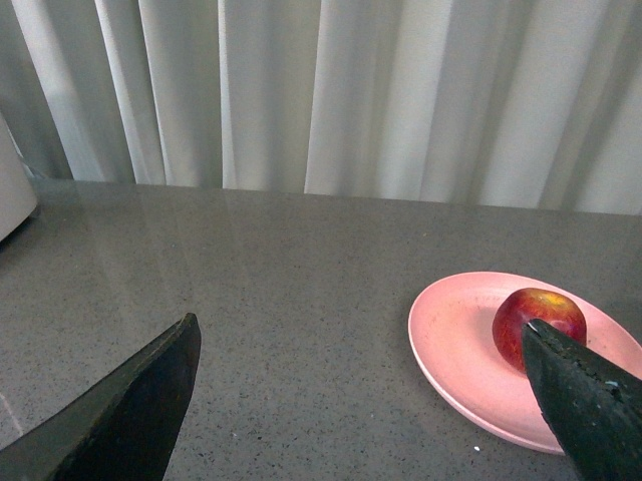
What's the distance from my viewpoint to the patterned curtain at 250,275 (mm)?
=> Patterned curtain not visible
From where this photo was taken, how far away is the spot at 43,343 (mm)?
=> 418 mm
Guess how far the pale pleated curtain at 351,90 is from the lens. Use mm.
=> 631 mm
Can you tell how far the spot at 589,241 is from the camera (mm)?
=> 604 mm
